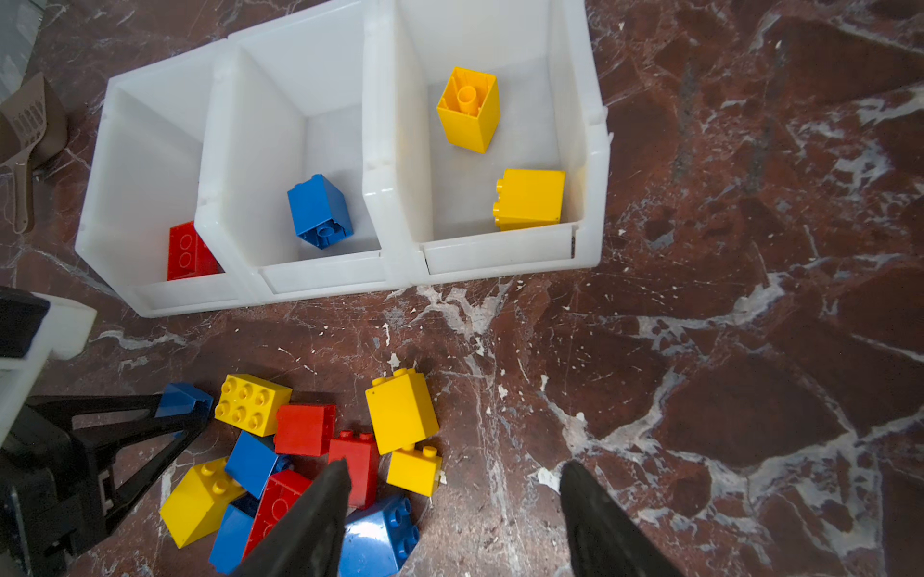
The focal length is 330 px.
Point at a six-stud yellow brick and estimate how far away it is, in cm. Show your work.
Position in the image: (194, 508)
Edges: (186, 473), (217, 529)
Size in pixels = √((217 − 186)² + (529 − 473)²) = 64 px
Actual size ≈ 4.6 cm
Depth = focal length × actual size / size in pixels = 330 × 4.6 / 64 = 23.7 cm
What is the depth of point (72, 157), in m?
0.396
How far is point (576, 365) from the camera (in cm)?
21.4
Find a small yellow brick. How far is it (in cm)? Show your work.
Position in the image: (415, 465)
Edges: (390, 464), (439, 473)
Size in pixels = √((439 − 390)² + (473 − 464)²) = 50 px
Actual size ≈ 3.3 cm
Depth = focal length × actual size / size in pixels = 330 × 3.3 / 50 = 21.8 cm
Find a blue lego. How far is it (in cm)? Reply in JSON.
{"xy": [322, 223], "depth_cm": 24.5}
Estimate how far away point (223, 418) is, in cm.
24.9
